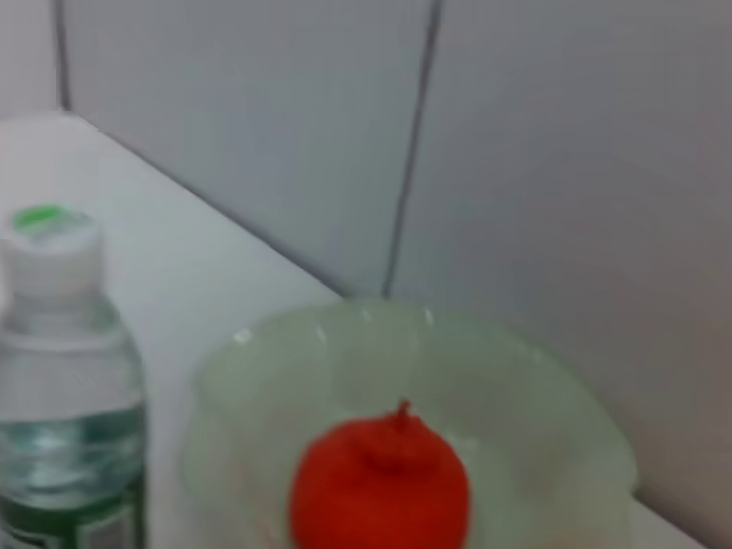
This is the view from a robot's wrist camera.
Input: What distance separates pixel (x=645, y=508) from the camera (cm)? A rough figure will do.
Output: roughly 45 cm
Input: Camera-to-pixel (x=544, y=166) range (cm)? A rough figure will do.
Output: roughly 42 cm
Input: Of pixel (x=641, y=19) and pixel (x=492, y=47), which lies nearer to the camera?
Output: pixel (x=641, y=19)
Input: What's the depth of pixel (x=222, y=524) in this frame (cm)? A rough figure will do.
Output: roughly 40 cm
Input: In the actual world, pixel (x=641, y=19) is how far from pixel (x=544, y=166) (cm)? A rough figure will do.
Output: roughly 9 cm
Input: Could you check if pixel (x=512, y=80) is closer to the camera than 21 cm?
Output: no
